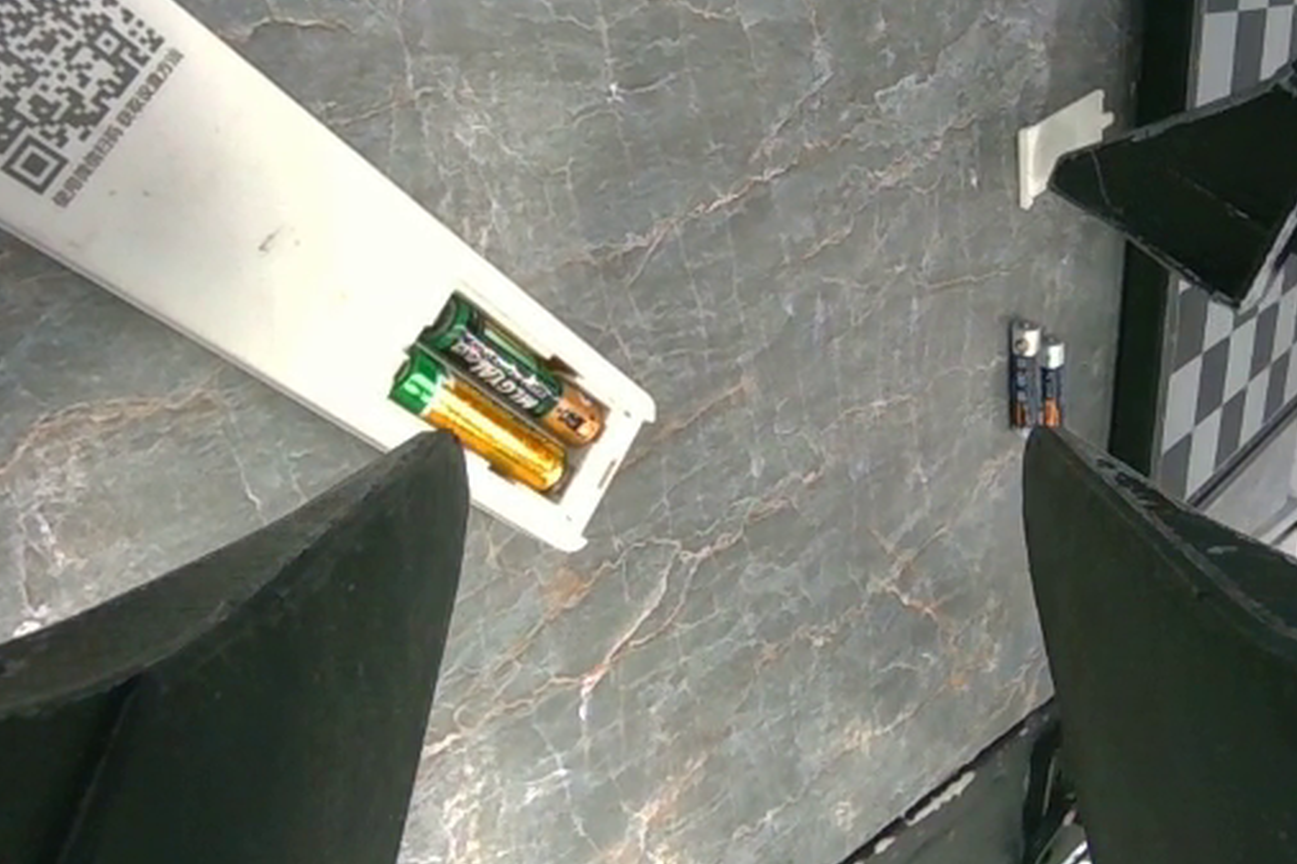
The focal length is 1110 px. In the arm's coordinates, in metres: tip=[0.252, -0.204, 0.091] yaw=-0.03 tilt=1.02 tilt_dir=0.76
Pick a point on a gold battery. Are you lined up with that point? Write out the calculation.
Gold battery: at (524, 455)
Going straight down, the gripper lands at: (460, 372)
Offset right in the image ≈ 0.013 m
Offset up in the image ≈ -0.019 m
Image right, in the arm's axes = (cos(yaw), sin(yaw)) = (cos(-0.03), sin(-0.03)) = (1.000, -0.030)
Image up, in the arm's axes = (-sin(yaw), cos(yaw)) = (0.030, 1.000)
Move = offset right × image right + offset up × image up = 0.013 × (1.000, -0.030) + (-0.019) × (0.030, 1.000) = (0.012, -0.019) m
New position = tip + move = (0.252, -0.204) + (0.012, -0.019) = (0.264, -0.223) m
Distance to move = √(0.012² + (-0.019)²) = 0.022 m
Lined up (within 0.02 m)? 0.022 ≥ 0.02, so no
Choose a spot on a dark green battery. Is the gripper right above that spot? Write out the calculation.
Dark green battery: at (478, 347)
Going straight down, the gripper lands at: (460, 372)
Offset right in the image ≈ 0.004 m
Offset up in the image ≈ 0.004 m
Image right, in the arm's axes = (cos(yaw), sin(yaw)) = (cos(-0.03), sin(-0.03)) = (1.000, -0.030)
Image up, in the arm's axes = (-sin(yaw), cos(yaw)) = (0.030, 1.000)
Move = offset right × image right + offset up × image up = 0.004 × (1.000, -0.030) + 0.004 × (0.030, 1.000) = (0.004, 0.004) m
New position = tip + move = (0.252, -0.204) + (0.004, 0.004) = (0.256, -0.200) m
Distance to move = √(0.004² + 0.004²) = 0.006 m
Lined up (within 0.02 m)? 0.006 < 0.02, so yes
